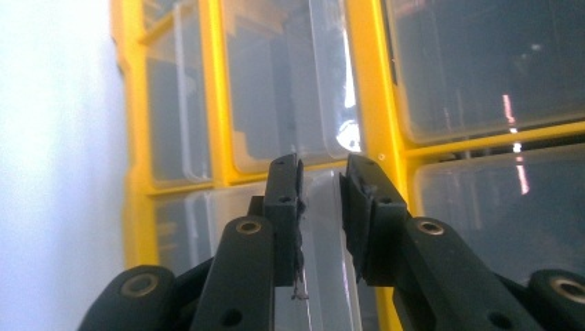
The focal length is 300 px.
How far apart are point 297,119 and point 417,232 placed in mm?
84

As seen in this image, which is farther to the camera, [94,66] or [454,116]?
[94,66]

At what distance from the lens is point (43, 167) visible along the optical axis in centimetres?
19.9

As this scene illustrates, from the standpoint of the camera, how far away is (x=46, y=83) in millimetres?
206

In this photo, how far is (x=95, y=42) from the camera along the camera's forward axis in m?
0.23

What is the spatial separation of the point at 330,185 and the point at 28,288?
20.9 centimetres

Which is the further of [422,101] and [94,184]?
[94,184]

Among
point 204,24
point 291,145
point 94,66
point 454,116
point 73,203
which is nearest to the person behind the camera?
point 454,116

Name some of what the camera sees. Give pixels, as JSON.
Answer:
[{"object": "clear drawer", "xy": [324, 276]}]

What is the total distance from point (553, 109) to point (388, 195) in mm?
61

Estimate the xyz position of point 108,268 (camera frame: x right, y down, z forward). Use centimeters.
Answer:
(-13.6, 7.6, 22.0)

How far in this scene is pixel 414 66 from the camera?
11.3cm

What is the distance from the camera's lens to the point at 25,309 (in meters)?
0.18

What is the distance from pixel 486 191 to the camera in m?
0.10

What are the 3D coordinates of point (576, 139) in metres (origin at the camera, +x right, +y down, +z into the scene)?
(0.084, -0.007, 0.089)

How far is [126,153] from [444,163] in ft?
0.76

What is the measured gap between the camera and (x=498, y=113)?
3.86 inches

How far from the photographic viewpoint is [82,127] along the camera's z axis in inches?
8.63
